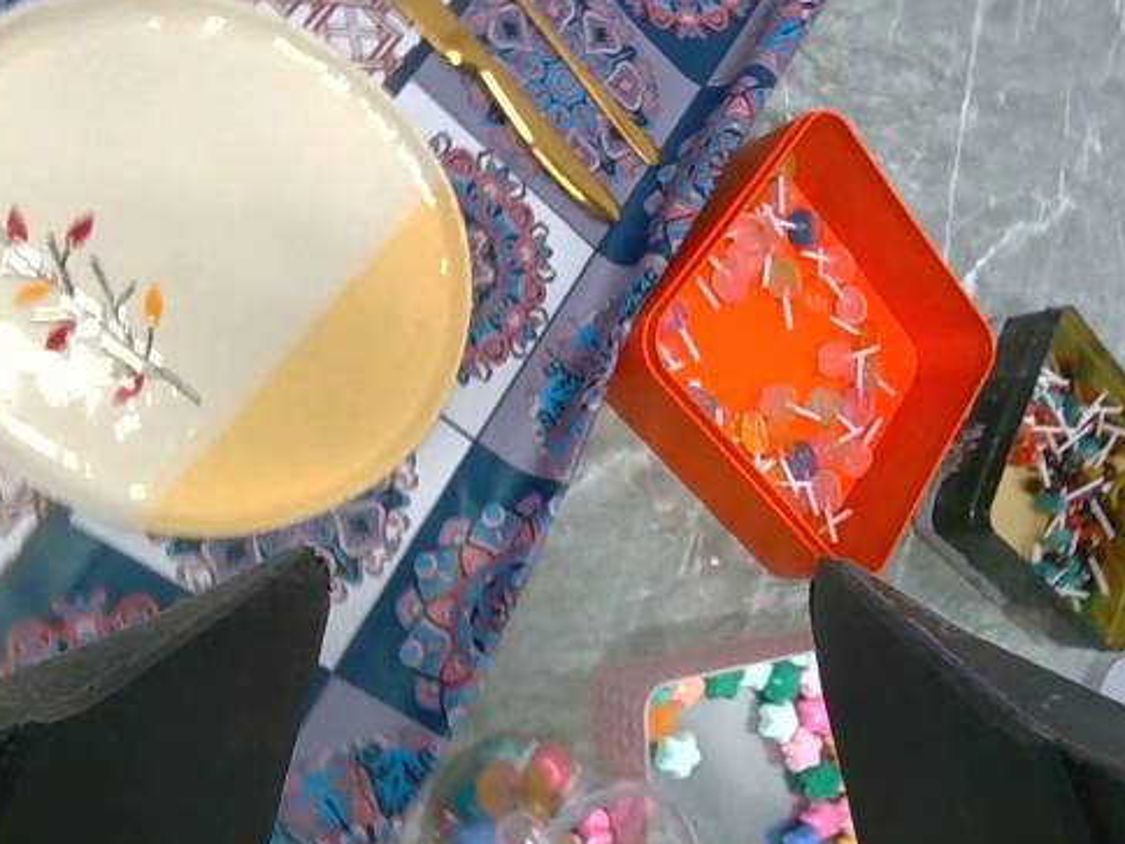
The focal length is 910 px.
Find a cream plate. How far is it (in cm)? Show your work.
Location: (170, 247)
Endpoints: (9, 463), (336, 55)
Span in pixels = sqrt((336 - 9)^2 + (463 - 55)^2) = 523 px
Actual span ≈ 20.3 cm
Distance from the camera = focal length * actual span / span in pixels = 910 * 20.3 / 523 = 35.3 cm
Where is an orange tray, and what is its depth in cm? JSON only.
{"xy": [935, 368], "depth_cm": 55.3}
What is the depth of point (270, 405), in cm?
35.7
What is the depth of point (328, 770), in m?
0.371
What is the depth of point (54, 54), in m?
0.323
